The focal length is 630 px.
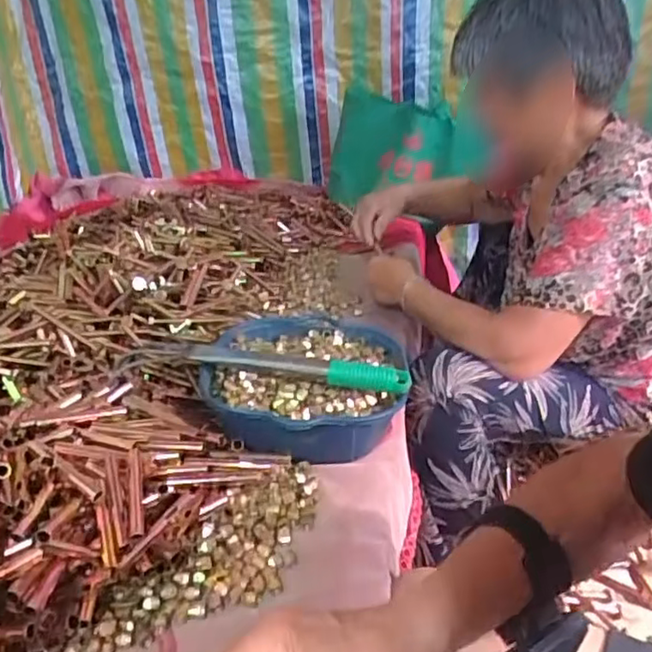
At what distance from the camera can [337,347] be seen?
0.75m

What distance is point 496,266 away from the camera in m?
1.41

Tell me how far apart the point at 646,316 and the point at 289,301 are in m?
0.54

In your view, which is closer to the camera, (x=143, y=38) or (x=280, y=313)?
(x=280, y=313)

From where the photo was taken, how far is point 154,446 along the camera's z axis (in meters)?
0.60

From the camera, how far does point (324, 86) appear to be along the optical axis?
1.56m

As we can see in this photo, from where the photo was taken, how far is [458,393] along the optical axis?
810mm

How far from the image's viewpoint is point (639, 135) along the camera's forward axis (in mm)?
828

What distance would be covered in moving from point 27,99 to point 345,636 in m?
1.49

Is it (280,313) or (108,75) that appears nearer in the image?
(280,313)

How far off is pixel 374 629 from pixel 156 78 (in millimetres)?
1365

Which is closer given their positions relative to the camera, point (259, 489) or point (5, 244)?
point (259, 489)

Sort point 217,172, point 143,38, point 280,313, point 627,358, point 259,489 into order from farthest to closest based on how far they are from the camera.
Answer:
point 217,172
point 143,38
point 280,313
point 627,358
point 259,489

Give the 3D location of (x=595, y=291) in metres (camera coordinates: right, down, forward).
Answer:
(0.337, -0.043, 0.781)

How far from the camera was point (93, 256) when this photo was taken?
942 millimetres

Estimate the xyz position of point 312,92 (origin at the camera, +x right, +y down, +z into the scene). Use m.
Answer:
(-0.034, -0.595, 1.590)

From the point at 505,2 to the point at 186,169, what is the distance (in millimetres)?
999

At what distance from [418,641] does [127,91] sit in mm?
1427

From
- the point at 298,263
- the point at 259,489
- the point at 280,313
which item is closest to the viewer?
the point at 259,489

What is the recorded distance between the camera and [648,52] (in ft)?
4.27

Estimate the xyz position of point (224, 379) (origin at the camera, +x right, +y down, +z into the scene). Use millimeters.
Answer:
(-111, 59, 685)

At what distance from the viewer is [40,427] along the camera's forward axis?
577 mm

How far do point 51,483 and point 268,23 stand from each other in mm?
1198
